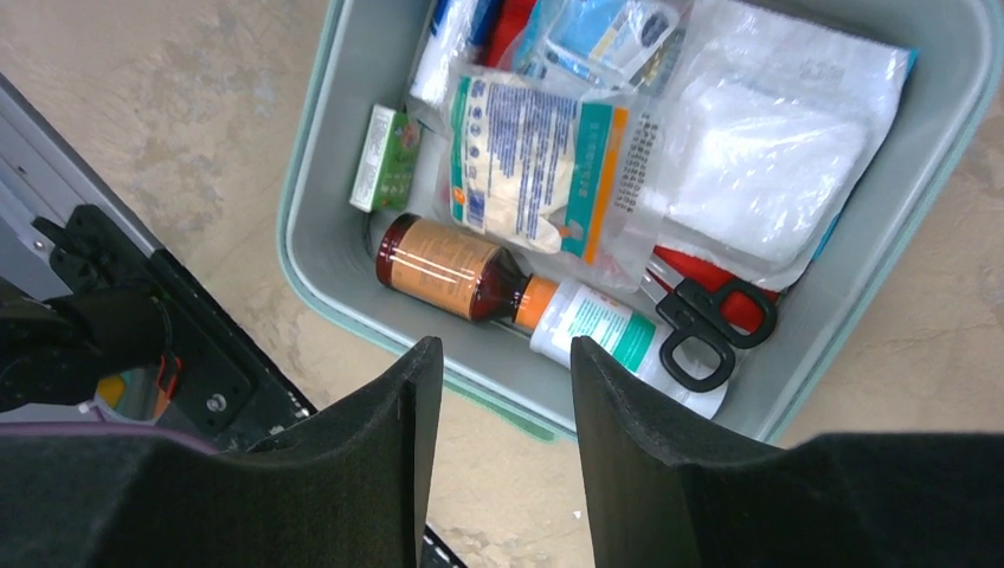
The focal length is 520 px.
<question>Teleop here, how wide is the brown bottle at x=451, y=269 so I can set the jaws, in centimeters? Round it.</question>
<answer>4</answer>
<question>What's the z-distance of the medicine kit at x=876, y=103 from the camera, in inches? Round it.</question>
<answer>8</answer>
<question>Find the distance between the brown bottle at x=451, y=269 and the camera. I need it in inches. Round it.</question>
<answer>11</answer>
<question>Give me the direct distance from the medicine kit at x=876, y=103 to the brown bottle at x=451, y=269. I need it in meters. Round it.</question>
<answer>0.21</answer>
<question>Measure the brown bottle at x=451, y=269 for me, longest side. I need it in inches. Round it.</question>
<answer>4</answer>
